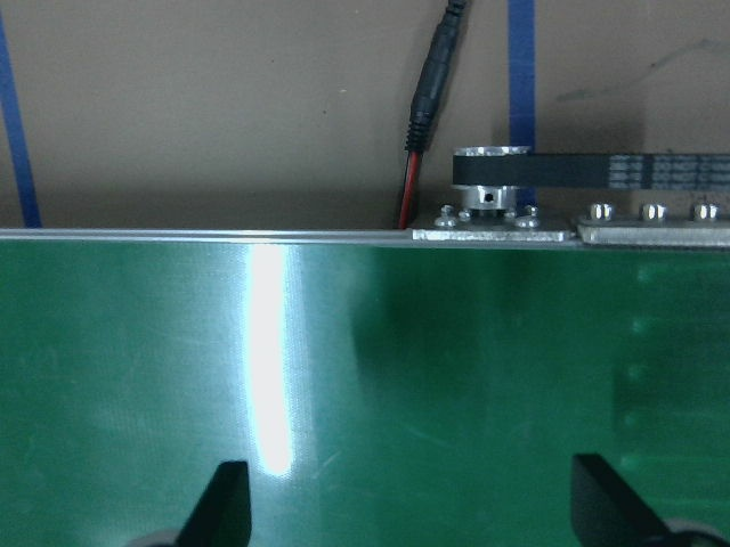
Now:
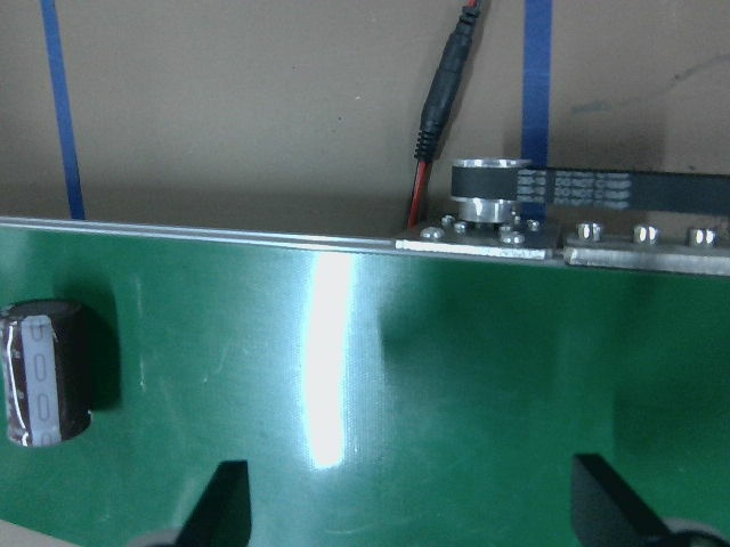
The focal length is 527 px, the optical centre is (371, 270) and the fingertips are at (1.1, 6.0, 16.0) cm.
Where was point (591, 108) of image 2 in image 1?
[575, 97]
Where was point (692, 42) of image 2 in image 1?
[666, 32]
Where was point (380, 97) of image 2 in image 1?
[365, 89]
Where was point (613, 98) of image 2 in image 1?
[595, 86]
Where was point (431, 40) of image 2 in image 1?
[417, 31]
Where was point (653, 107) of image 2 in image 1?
[632, 94]
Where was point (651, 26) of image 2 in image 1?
[628, 17]
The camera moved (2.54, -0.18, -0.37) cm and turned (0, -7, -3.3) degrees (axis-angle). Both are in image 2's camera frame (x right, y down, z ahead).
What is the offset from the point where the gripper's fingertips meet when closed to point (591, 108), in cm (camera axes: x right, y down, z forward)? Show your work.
Same point in image 1: (575, 97)
Lens distortion: small
Without the rotation = (575, 97) rotated by (0, 7, 3.3) degrees = (664, 101)
Shift in x = 664 - 591 = 73 px
Pixels from centre = 664 - 371 = 293 px
Depth = (focal length · move right - pixels from centre · move ahead) / shift = (527 · 2.54 - 293 · (-0.37)) / 73 = (1338.58 - (-108.41)) / 73 = 1446.99 / 73 = 19.8 cm
Right of the camera = (x - centre x) · depth / focal length = (591 - 371) · 19.8 / 527 = 8.3 cm
Down from the camera = (y - centre y) · depth / focal length = (108 - 270) · 19.8 / 527 = -6.1 cm
Offset = (right, down, depth) - fingertips = (8.3, -6.1, 19.8) - (1.1, 6.0, 16.0) = (7.2, -12.1, 3.8) cm
Between the fingers? no
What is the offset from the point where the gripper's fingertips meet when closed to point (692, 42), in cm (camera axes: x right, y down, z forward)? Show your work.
Same point in image 1: (666, 32)
Lens distortion: small
Without the rotation = (666, 32) rotated by (0, 7, 3.3) degrees = (772, 33)
Shift in x = 772 - 692 = 80 px
Pixels from centre = 772 - 371 = 401 px
Depth = (focal length · move right - pixels from centre · move ahead) / shift = (527 · 2.54 - 401 · (-0.37)) / 80 = (1338.58 - (-148.37)) / 80 = 1486.95 / 80 = 18.6 cm
Right of the camera = (x - centre x) · depth / focal length = (692 - 371) · 18.6 / 527 = 11.3 cm
Down from the camera = (y - centre y) · depth / focal length = (42 - 270) · 18.6 / 527 = -8.0 cm
Offset = (right, down, depth) - fingertips = (11.3, -8.0, 18.6) - (1.1, 6.0, 16.0) = (10.2, -14.0, 2.6) cm
Between the fingers? no
